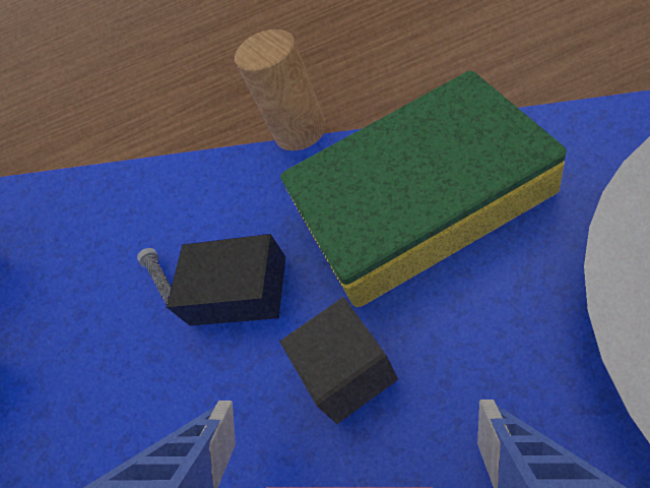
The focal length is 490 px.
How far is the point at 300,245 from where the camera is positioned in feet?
0.77

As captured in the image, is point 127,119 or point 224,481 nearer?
point 224,481

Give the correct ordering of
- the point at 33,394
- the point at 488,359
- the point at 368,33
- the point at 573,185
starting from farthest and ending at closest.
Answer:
the point at 368,33
the point at 33,394
the point at 573,185
the point at 488,359

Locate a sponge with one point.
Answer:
(423, 184)

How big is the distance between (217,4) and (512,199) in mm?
298

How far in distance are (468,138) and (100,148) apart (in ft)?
0.77

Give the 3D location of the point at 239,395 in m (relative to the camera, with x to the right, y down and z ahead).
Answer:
(-0.034, 0.062, 0.201)

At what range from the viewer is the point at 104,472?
0.658ft

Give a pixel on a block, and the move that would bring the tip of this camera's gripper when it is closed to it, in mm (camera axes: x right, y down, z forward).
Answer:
(338, 361), offset (-6, -20, 2)

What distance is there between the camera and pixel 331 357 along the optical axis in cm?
16.8

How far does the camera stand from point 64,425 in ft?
0.71

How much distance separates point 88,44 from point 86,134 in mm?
116

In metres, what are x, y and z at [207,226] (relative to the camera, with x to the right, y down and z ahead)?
(-0.060, -0.009, 0.258)

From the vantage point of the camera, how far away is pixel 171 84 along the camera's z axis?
341 mm

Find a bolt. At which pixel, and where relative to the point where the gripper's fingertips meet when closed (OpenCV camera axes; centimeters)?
[155,271], offset (-9.1, -4.6, 7.7)

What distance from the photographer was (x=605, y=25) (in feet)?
0.84

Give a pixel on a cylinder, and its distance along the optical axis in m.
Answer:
(281,88), 0.237 m

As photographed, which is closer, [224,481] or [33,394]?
[224,481]

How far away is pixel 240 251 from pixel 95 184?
139mm

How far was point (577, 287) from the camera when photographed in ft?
0.61

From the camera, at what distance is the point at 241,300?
202mm
